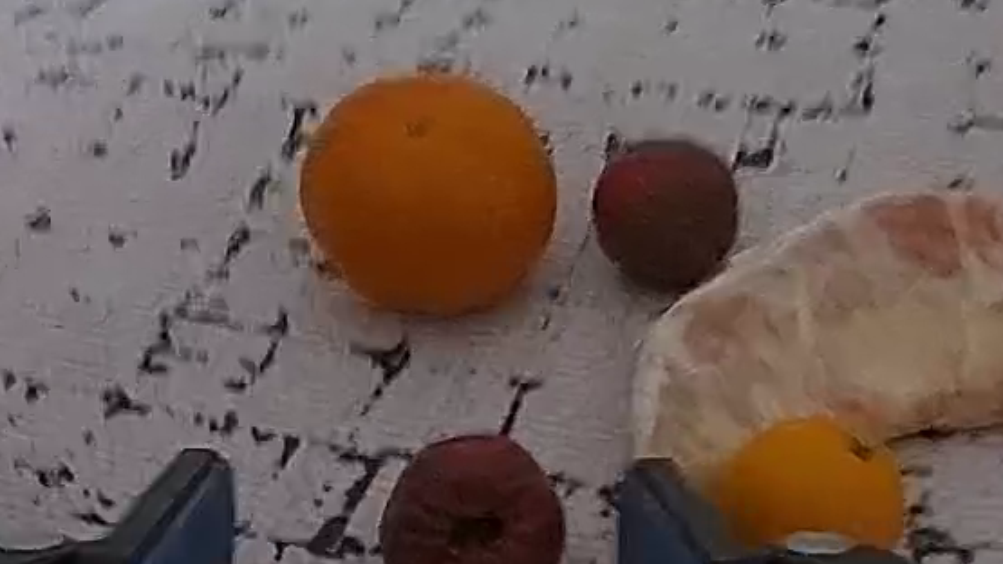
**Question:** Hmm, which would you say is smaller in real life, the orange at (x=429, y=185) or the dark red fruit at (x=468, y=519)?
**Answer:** dark red fruit

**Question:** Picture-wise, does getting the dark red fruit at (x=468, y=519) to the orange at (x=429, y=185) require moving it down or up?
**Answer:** up

